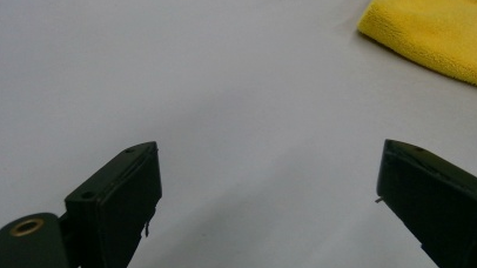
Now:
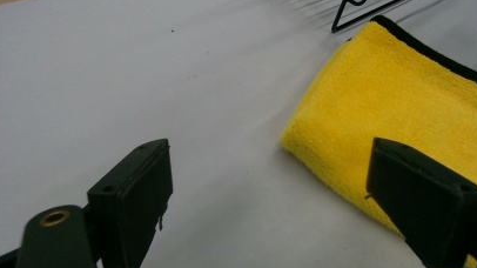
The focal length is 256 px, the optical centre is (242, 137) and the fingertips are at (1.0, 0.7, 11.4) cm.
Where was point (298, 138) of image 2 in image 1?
[375, 20]
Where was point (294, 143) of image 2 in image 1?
[371, 25]
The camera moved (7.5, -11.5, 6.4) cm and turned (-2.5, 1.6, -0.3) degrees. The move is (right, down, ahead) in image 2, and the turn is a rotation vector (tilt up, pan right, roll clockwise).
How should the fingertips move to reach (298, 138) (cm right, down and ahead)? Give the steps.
Match in image 1: (375, 20)
Lens distortion: small
With the camera's turn undone = (375, 20) rotated by (2.5, -1.6, 0.3) degrees = (369, 9)
Shift in y = 9 - 138 = -129 px
Pixels from centre = 9 - 137 = -128 px
Depth = (focal length × move down - pixels from centre × move ahead) / shift = (256 × (-11.5) - (-128) × 6.4) / (-129) = (-2944 - (-819.2)) / (-129) = -2124.8 / (-129) = 16.5 cm
Right of the camera = (x - centre x) × depth / focal length = (298 - 242) × 16.5 / 256 = 3.6 cm
Down from the camera = (y - centre y) × depth / focal length = (138 - 137) × 16.5 / 256 = 0.1 cm
From the fingertips = (right, down, depth) - fingertips = (3.6, 0.1, 16.5) - (1.0, 0.7, 11.4) = (2.6, -0.6, 5.1) cm
Is that point where the fingertips would close? no
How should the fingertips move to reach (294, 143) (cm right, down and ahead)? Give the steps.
Match in image 1: (371, 25)
Lens distortion: small
With the camera's turn undone = (371, 25) rotated by (2.5, -1.6, 0.3) degrees = (365, 14)
Shift in y = 14 - 143 = -129 px
Pixels from centre = 14 - 137 = -123 px
Depth = (focal length × move down - pixels from centre × move ahead) / shift = (256 × (-11.5) - (-123) × 6.4) / (-129) = (-2944 - (-787.2)) / (-129) = -2156.8 / (-129) = 16.7 cm
Right of the camera = (x - centre x) × depth / focal length = (294 - 242) × 16.7 / 256 = 3.4 cm
Down from the camera = (y - centre y) × depth / focal length = (143 - 137) × 16.7 / 256 = 0.4 cm
From the fingertips = (right, down, depth) - fingertips = (3.4, 0.4, 16.7) - (1.0, 0.7, 11.4) = (2.4, -0.3, 5.3) cm
Is that point where the fingertips would close? no
